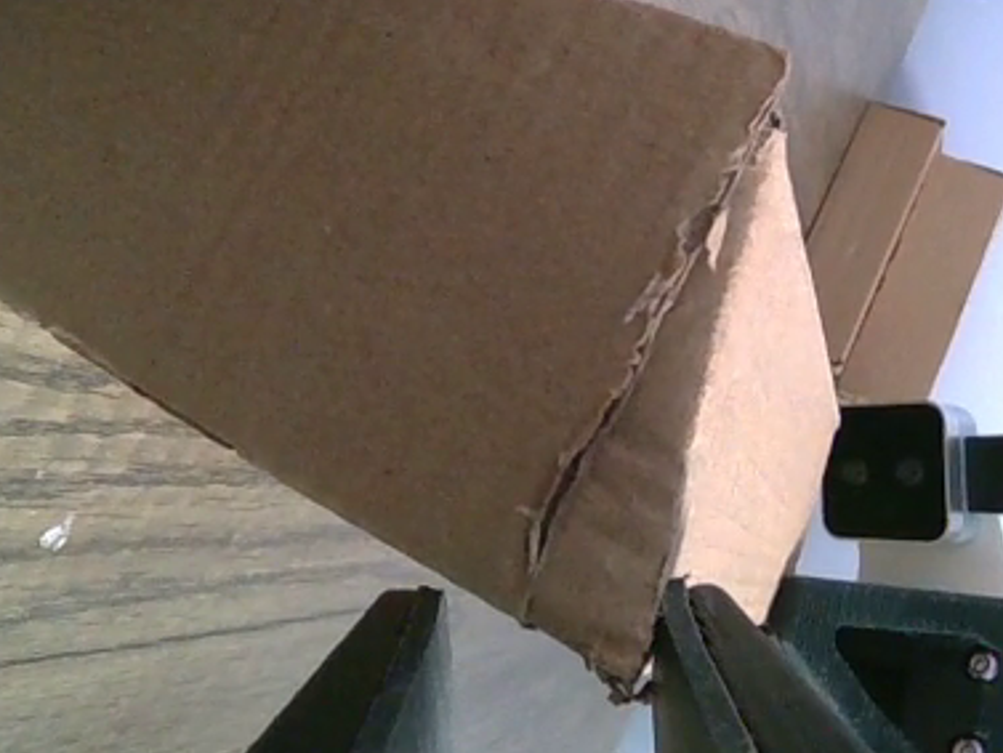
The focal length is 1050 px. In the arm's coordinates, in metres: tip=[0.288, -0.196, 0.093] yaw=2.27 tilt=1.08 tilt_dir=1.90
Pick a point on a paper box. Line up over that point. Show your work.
Paper box: at (352, 232)
Going straight down, the gripper lands at: (538, 639)
Error right in the image: about 0.018 m (as if seen from straight overhead; perspective puts the point's pixel left of the landing spot)
Error up in the image: about 0.023 m
Image right, in the arm's axes = (cos(yaw), sin(yaw)) = (cos(2.27), sin(2.27)) = (-0.644, 0.765)
Image up, in the arm's axes = (-sin(yaw), cos(yaw)) = (-0.765, -0.644)
Move = error right * image right + error up * image up = 0.018 * (-0.644, 0.765) + 0.023 * (-0.765, -0.644) = (-0.029, -0.001) m
Goal = tip + move = (0.288, -0.196) + (-0.029, -0.001) = (0.259, -0.197) m
Length of the move = sqrt((-0.029)^2 + (-0.001)^2) = 0.029 m
Lined up to begin with (within 0.02 m)? 0.029 >= 0.02, so no
